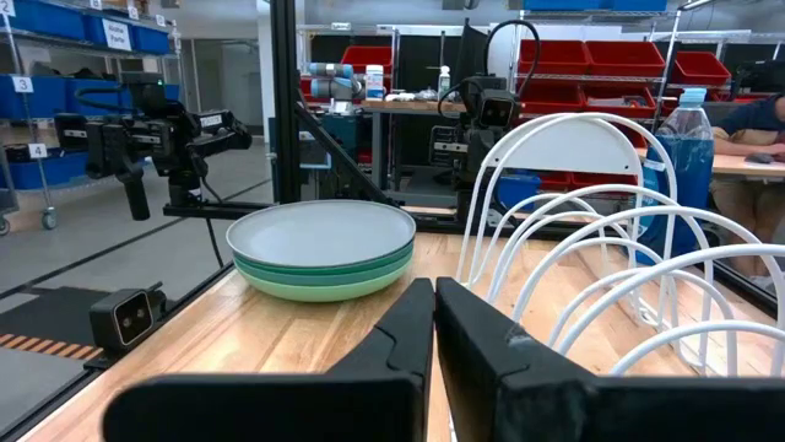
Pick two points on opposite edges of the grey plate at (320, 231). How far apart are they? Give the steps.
Actual size ≈ 26.3 cm
Edge pixels: (227, 238), (415, 228)
Apparent size = √((415 − 227)² + (238 − 228)²) = 188 px
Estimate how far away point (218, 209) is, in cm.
83.0
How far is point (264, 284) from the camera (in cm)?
48.7
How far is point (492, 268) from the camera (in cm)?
63.3
